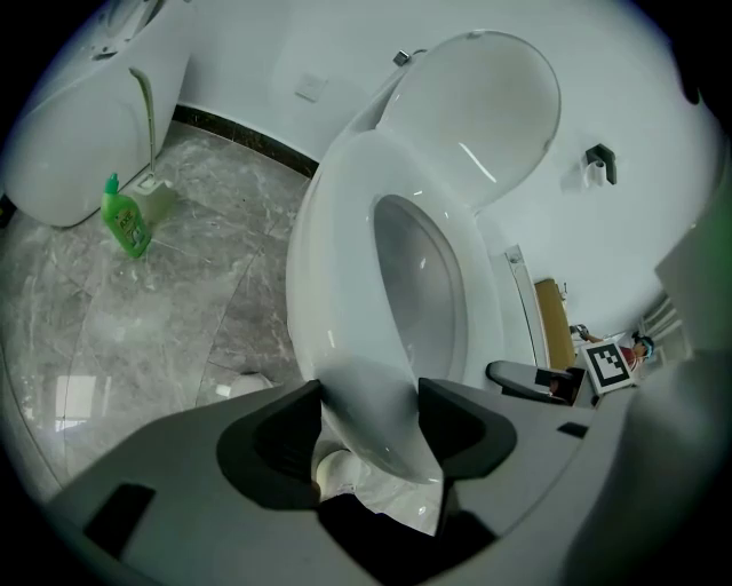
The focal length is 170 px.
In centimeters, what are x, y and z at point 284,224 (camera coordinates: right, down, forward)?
(-29.0, -24.2, 55.0)

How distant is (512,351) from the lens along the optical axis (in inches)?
21.33

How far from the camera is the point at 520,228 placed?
0.697 m

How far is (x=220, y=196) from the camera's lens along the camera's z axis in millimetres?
435

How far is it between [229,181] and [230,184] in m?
0.021

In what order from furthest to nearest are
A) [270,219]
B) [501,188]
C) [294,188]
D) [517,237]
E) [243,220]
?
[517,237] > [294,188] > [270,219] > [243,220] > [501,188]

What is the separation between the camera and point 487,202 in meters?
0.345

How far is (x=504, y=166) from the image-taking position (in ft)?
0.901

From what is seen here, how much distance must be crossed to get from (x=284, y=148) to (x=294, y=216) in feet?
1.134

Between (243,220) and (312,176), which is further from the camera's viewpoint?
(312,176)

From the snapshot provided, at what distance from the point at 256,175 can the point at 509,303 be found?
45.61 inches

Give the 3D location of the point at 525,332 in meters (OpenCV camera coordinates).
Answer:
(0.613, 0.149, 0.523)

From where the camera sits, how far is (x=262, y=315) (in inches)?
16.76

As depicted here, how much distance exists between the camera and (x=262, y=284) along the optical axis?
1.481 ft

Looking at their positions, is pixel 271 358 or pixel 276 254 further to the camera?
pixel 276 254

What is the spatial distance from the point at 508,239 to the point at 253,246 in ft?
3.897

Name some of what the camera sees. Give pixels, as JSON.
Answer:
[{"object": "lid", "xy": [492, 103]}, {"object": "white seat", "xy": [343, 263]}]

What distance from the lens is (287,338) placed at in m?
0.447
